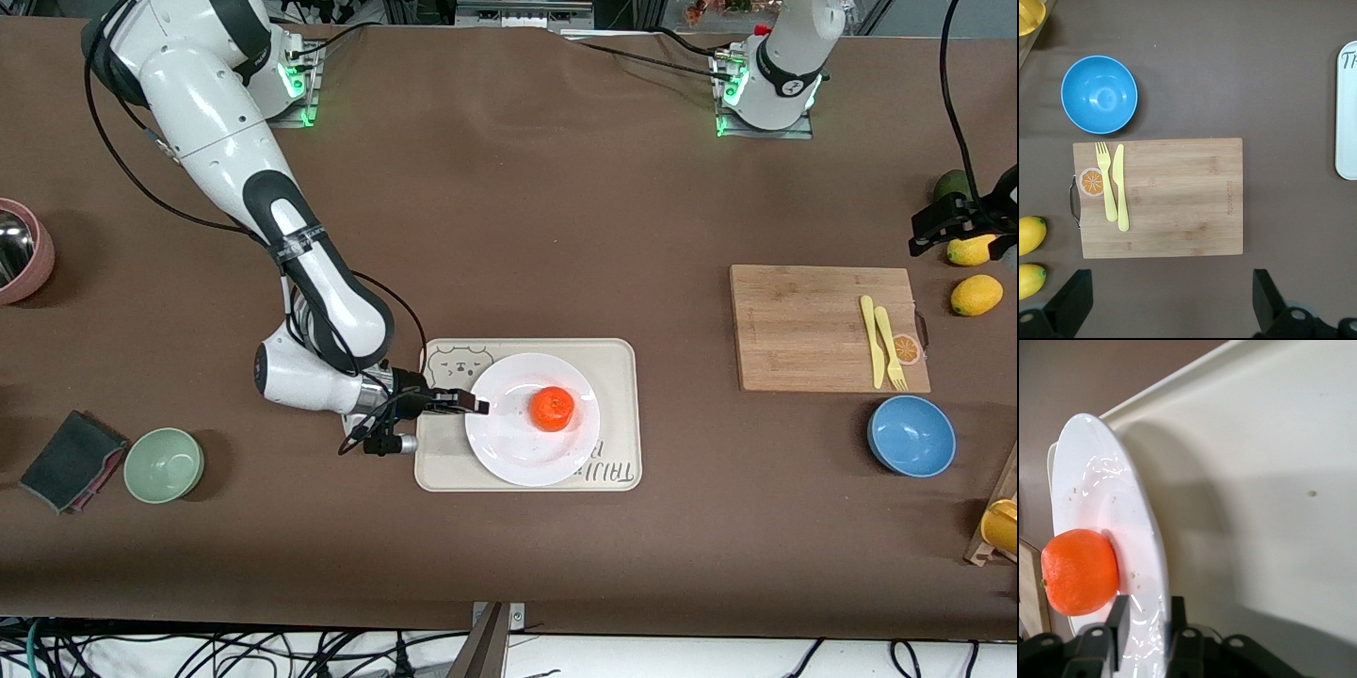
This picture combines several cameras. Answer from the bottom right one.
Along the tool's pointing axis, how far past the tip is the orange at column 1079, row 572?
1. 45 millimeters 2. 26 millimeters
1.
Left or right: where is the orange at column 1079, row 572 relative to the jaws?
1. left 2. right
1.
